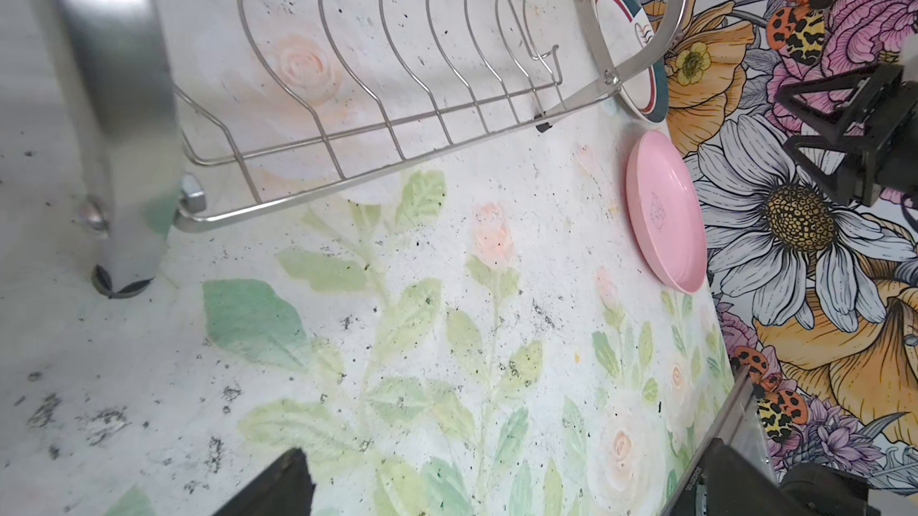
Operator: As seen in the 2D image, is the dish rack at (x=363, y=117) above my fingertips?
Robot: Yes.
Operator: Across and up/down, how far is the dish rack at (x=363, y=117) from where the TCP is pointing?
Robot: Left: 9.0 centimeters / up: 4.2 centimeters.
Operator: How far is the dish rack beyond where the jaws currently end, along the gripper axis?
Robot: Approx. 18.6 centimeters.
